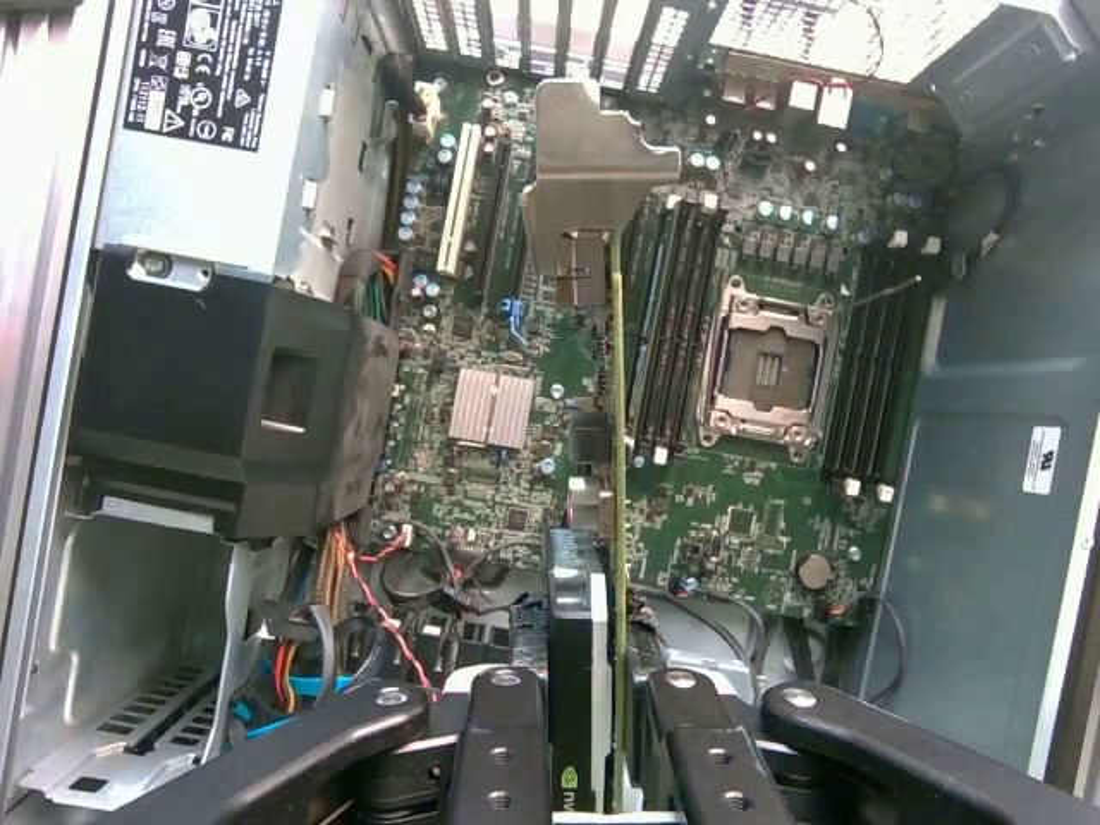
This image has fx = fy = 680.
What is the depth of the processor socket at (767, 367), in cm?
40.6
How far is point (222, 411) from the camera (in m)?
0.25
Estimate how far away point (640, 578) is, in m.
0.41
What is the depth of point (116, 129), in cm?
24.8
